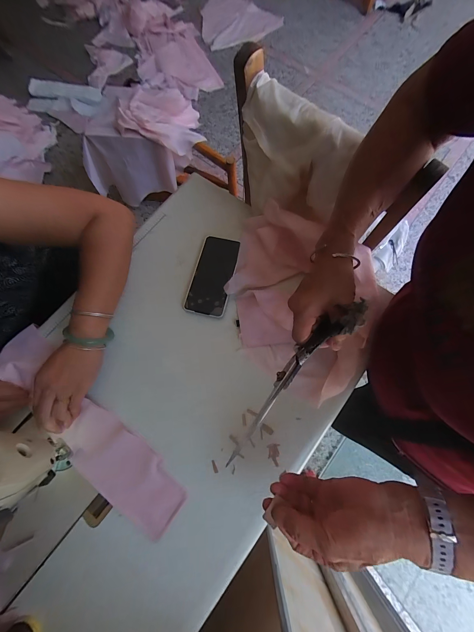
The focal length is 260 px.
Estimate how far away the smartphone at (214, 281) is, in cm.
49.2
